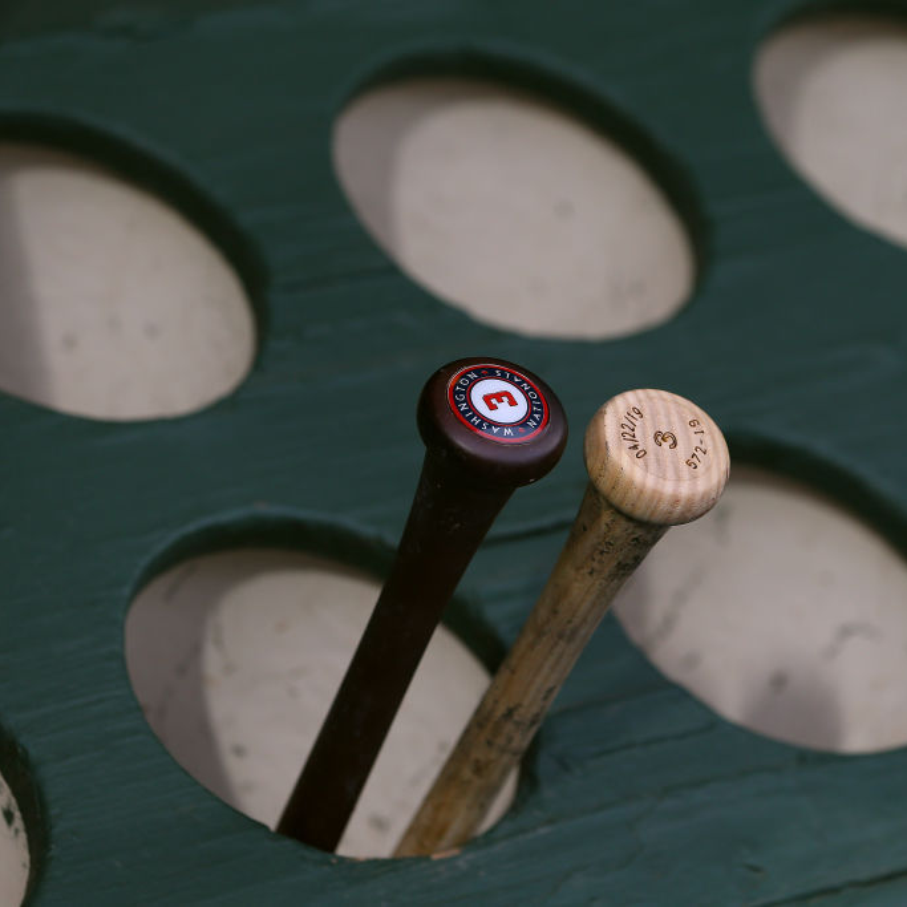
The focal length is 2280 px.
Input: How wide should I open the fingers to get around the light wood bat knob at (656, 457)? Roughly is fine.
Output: 5 cm
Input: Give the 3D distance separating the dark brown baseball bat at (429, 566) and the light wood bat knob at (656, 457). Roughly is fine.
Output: 9 cm
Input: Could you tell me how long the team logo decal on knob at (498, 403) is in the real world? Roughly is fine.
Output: 4 cm
